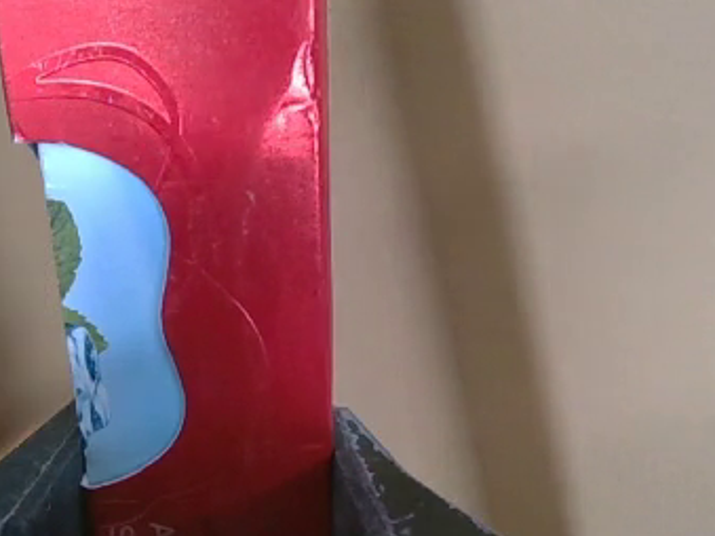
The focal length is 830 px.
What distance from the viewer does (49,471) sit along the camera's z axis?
103 mm

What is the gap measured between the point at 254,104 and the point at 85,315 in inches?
1.43

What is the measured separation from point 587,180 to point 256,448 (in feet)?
0.60

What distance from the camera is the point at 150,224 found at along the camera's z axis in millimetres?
107

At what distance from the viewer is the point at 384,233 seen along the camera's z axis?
1.063 ft

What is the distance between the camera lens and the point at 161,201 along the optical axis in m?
0.11

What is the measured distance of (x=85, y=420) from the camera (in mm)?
110

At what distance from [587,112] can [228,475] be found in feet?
0.66

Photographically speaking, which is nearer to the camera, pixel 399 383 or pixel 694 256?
pixel 694 256

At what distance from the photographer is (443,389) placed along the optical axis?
334 millimetres

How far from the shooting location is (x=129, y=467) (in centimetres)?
11.3

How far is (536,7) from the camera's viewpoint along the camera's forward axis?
31.3cm

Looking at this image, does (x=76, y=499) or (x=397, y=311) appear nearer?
(x=76, y=499)

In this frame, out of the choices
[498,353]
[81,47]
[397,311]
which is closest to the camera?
[81,47]

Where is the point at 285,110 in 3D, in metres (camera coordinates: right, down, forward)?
(-0.009, -0.020, 0.105)

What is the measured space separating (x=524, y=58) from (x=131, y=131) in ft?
0.69

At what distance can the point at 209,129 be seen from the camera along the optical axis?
0.10 meters

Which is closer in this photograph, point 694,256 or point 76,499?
point 76,499

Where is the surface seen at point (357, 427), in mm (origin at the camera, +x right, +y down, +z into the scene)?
(0, 25, 128)

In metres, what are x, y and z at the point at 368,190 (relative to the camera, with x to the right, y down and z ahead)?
(0.003, -0.029, 0.321)

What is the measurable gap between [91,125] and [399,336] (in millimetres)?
234

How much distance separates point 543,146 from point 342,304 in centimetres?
9.5

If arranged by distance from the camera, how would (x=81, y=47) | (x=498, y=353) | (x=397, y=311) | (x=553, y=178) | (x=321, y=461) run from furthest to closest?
(x=397, y=311)
(x=498, y=353)
(x=553, y=178)
(x=321, y=461)
(x=81, y=47)
